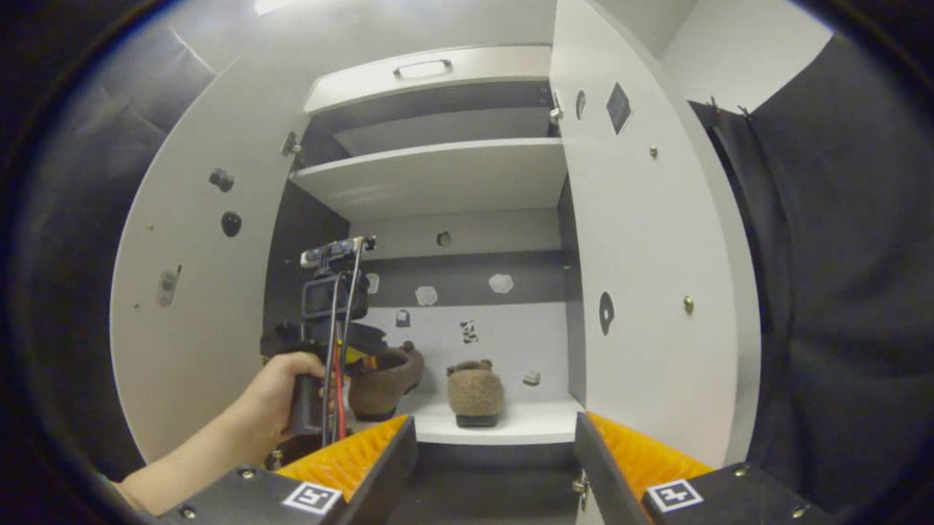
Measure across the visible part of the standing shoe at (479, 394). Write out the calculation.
Actual size ≈ 7.7 cm
Edges: (447, 394), (505, 394)
Apparent size = 505 - 447 = 58 px
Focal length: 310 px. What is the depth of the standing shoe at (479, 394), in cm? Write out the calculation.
Distance = focal length * actual size / apparent size = 310 * 7.7 / 58 = 41.2 cm
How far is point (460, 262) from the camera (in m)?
0.665
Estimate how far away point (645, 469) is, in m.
0.085
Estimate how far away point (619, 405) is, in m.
0.227
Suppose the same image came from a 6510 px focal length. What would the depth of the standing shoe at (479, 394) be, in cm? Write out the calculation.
Distance = focal length * actual size / apparent size = 6510 * 7.7 / 58 = 864.3 cm
